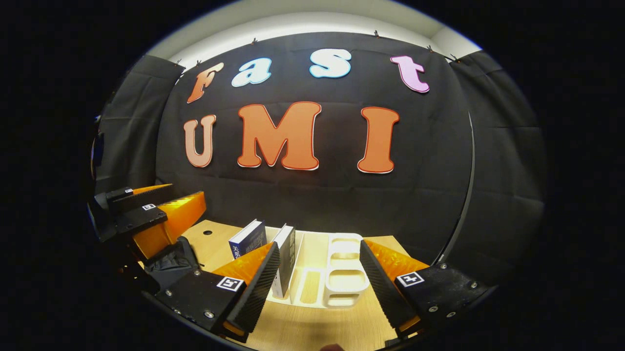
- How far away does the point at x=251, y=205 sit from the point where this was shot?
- 69.3 centimeters
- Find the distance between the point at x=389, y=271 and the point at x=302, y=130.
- 56.0 centimeters
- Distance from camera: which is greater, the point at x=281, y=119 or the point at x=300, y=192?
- The point at x=300, y=192
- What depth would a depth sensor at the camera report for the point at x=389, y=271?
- 8.2 centimeters
